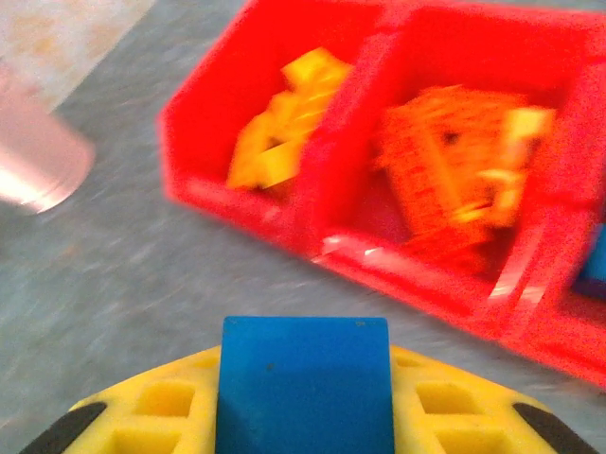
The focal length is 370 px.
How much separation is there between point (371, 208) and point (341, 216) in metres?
0.032

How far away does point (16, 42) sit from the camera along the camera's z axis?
43.3 centimetres

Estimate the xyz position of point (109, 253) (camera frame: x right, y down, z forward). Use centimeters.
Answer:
(-16.7, 2.5, 31.1)

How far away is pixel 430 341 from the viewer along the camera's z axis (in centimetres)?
22.0

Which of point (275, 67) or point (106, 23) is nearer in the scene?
point (275, 67)

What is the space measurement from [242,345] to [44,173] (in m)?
0.348

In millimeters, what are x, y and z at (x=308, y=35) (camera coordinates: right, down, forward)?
(1, -154, 301)

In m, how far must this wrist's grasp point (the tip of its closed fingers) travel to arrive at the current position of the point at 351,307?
0.152

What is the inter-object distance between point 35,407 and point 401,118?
0.327 meters

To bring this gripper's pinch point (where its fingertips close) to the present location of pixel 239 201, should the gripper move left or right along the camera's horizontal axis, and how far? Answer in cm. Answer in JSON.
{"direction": "left", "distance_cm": 4.6}

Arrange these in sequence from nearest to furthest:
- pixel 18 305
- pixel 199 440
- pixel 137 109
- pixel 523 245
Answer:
pixel 199 440 → pixel 523 245 → pixel 18 305 → pixel 137 109

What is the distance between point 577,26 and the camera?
0.200 metres

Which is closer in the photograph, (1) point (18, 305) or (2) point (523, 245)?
(2) point (523, 245)

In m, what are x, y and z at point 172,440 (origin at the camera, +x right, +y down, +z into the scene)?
(-0.021, 0.034, 0.057)

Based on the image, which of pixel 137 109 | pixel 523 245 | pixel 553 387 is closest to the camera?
pixel 523 245

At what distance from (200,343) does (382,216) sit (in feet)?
0.508

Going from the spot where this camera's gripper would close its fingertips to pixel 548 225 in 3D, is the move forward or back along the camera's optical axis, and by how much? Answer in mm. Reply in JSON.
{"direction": "forward", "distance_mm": 63}

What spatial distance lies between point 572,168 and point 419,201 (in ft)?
0.267

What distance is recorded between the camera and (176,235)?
0.302 m

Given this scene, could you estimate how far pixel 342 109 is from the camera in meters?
0.213

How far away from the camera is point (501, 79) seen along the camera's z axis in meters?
0.250

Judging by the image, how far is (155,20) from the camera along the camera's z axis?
46.0 centimetres

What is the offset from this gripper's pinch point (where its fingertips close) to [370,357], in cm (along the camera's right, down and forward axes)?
(1.1, -1.1, -2.6)

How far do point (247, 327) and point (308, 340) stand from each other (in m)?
0.012

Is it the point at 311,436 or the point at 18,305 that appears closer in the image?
the point at 311,436

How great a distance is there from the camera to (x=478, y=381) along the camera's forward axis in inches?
2.78

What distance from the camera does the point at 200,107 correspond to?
270 millimetres
